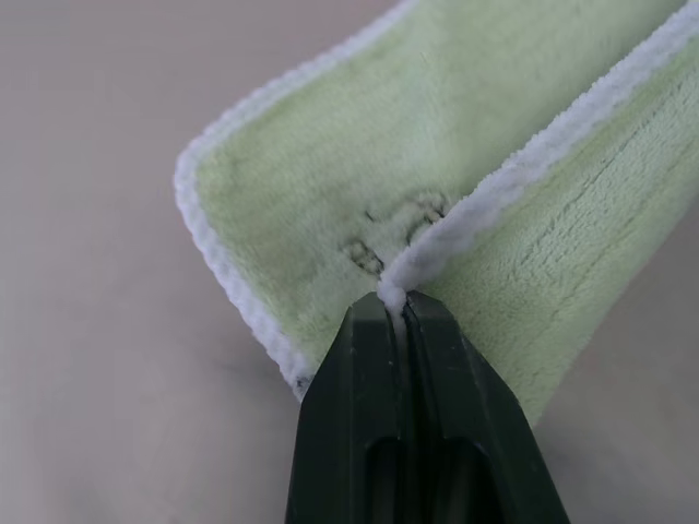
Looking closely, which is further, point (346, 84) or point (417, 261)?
point (346, 84)

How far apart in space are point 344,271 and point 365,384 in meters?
0.052

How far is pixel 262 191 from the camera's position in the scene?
0.398ft

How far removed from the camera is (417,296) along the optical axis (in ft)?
0.275

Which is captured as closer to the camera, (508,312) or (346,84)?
(508,312)

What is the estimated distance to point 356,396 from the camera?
0.203 ft

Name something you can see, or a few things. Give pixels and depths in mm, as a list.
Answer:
- embroidered squiggle (400,229): 118 mm

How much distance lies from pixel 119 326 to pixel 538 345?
12.7 centimetres

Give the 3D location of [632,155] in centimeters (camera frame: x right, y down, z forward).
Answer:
(7.4, -2.8, 11.1)

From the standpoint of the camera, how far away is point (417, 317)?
7.8 cm

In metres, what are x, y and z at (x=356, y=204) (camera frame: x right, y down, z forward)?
(0.002, -0.017, 0.123)

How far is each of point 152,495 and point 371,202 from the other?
0.348 ft

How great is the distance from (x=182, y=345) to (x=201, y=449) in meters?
0.031

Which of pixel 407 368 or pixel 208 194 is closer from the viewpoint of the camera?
pixel 407 368

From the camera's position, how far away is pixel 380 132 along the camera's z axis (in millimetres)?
132

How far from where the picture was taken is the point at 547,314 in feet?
0.336

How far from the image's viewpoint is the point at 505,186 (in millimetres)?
95

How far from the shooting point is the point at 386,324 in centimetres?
7.5
